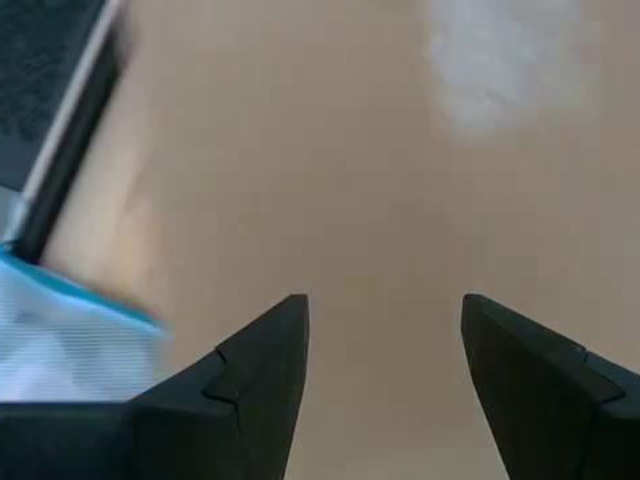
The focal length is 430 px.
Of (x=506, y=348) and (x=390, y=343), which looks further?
(x=390, y=343)

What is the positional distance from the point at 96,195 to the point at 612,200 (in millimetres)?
499

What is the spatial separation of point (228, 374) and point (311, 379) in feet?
1.161

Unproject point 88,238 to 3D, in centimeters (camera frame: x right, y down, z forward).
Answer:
(-22.4, -0.2, 43.4)

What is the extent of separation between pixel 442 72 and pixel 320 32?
0.126 metres

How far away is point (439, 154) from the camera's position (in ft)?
1.340

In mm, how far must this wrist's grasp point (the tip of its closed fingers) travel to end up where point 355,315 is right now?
300

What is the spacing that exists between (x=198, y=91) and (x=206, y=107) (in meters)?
0.018

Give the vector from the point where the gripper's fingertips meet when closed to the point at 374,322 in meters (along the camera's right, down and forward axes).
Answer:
(0.034, 0.057, 0.293)

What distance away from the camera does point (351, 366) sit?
40.0 cm

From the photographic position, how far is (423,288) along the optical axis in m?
0.400

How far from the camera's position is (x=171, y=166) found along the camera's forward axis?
43.2 cm

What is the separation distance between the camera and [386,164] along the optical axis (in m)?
0.412

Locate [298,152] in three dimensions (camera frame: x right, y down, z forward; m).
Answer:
(-0.020, -0.084, 0.421)

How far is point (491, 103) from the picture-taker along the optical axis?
40.8 cm

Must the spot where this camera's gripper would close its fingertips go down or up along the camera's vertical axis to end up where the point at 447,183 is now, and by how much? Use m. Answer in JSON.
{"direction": "up", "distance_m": 0.074}

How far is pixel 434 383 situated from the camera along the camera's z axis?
0.393 m

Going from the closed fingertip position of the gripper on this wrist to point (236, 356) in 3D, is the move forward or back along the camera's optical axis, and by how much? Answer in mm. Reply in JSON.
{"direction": "back", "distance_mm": 35}

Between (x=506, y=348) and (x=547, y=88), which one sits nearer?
(x=506, y=348)

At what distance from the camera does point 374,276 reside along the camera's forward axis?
0.405 meters

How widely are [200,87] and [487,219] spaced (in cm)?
30.8

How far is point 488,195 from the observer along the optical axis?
0.401 meters

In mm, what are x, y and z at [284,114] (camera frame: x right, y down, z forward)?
(-34, -123, 425)

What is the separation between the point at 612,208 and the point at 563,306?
10.5 cm
